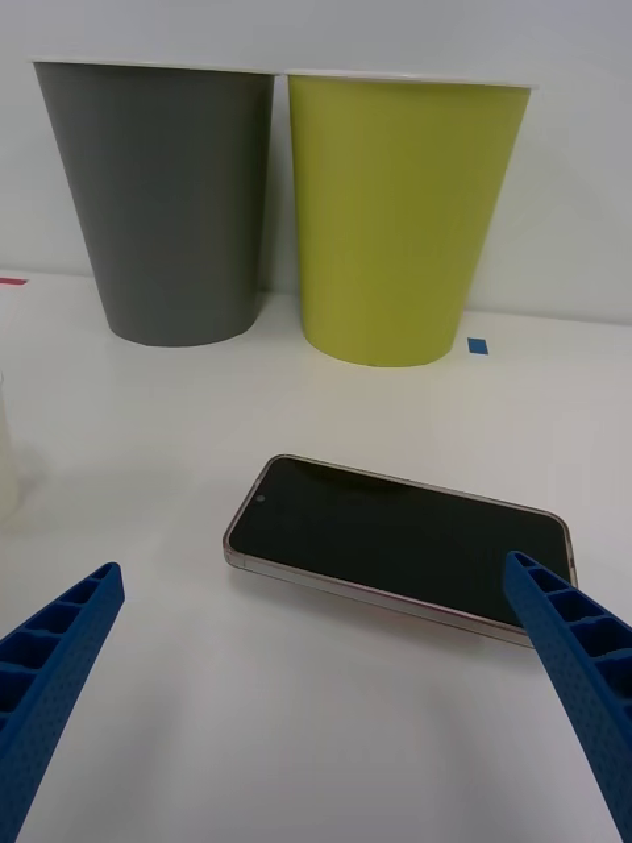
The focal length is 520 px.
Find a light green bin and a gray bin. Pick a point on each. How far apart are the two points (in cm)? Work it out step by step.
Light green bin: at (402, 212), depth: about 39.9 cm
Gray bin: at (163, 199), depth: about 42.0 cm
Offset in the image plane: about 19.2 cm
Depth offset = 42.0 - 39.9 = 2.1 cm
Distance = sqrt(offset in the image plane^2 + depth offset^2) = sqrt(19.2^2 + 2.1^2) = 19.3 cm
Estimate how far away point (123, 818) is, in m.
0.182
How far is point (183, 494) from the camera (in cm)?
32.5
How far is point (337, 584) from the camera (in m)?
0.228
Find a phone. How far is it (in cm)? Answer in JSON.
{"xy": [396, 527], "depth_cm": 25.7}
